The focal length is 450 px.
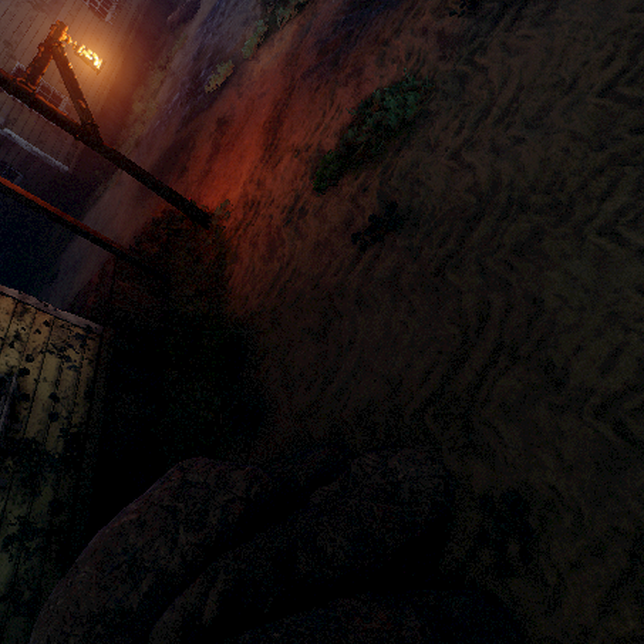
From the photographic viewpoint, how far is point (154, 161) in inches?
526

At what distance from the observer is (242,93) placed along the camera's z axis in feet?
34.8

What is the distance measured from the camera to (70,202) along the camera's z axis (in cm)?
1763

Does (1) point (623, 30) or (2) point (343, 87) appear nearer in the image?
(1) point (623, 30)

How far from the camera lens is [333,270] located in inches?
212

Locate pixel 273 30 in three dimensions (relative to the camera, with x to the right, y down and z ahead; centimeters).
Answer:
(-100, -640, 1097)

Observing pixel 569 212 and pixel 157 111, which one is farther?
pixel 157 111

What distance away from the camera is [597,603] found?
2264 millimetres

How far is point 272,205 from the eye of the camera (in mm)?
7216

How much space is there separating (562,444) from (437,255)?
214 cm

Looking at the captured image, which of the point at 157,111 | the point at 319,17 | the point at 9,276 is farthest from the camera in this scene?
the point at 9,276

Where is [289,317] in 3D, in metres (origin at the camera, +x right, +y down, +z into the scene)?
(-0.37, -0.03, 5.57)

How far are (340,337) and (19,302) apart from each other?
4186 mm

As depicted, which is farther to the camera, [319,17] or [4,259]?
[4,259]

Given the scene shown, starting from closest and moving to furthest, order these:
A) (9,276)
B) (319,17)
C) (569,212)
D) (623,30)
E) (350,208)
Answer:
(569,212), (623,30), (350,208), (319,17), (9,276)

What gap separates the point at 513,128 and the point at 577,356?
8.16 feet

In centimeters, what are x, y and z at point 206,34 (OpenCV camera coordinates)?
(-349, -884, 1555)

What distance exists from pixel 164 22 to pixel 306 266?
21.7 meters

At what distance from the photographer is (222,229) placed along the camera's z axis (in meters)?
8.06

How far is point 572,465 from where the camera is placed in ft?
8.80

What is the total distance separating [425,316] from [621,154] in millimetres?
1949

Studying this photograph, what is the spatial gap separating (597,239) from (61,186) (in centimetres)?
1799

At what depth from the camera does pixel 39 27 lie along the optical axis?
17.3m
